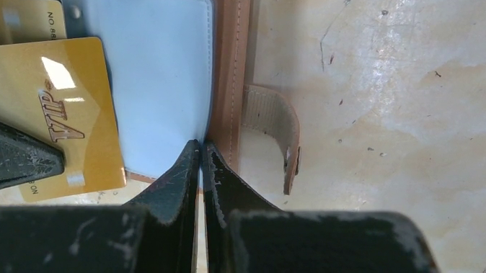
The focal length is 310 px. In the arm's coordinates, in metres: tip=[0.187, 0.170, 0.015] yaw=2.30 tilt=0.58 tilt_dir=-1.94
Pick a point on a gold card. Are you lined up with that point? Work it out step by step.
Gold card: pixel (9, 20)
Spot straight below the gripper: (205, 140)
Gap right in the image ≈ -0.089 m
Gap up in the image ≈ 0.057 m
Image right, in the arm's axes = (cos(yaw), sin(yaw)) = (cos(2.30), sin(2.30)) = (-0.666, 0.746)
Image up, in the arm's axes = (-sin(yaw), cos(yaw)) = (-0.746, -0.666)
Move = gap right · image right + gap up · image up = -0.089 · (-0.666, 0.746) + 0.057 · (-0.746, -0.666) = (0.017, -0.104) m
Target = tip + move = (0.187, 0.170) + (0.017, -0.104) = (0.204, 0.066) m
Distance to move = √(0.017² + (-0.104)²) = 0.105 m
Lined up (within 0.02 m)? 0.105 ≥ 0.02, so no
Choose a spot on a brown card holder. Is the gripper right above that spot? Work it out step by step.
Brown card holder: pixel (249, 106)
Spot straight below the gripper: (205, 140)
Gap right in the image ≈ 0.021 m
Gap up in the image ≈ 0.020 m
Image right, in the arm's axes = (cos(yaw), sin(yaw)) = (cos(2.30), sin(2.30)) = (-0.666, 0.746)
Image up, in the arm's axes = (-sin(yaw), cos(yaw)) = (-0.746, -0.666)
Move = gap right · image right + gap up · image up = 0.021 · (-0.666, 0.746) + 0.020 · (-0.746, -0.666) = (-0.029, 0.002) m
Target = tip + move = (0.187, 0.170) + (-0.029, 0.002) = (0.158, 0.172) m
Distance to move = √((-0.029)² + 0.002²) = 0.029 m
Lined up (within 0.02 m)? 0.029 ≥ 0.02, so no
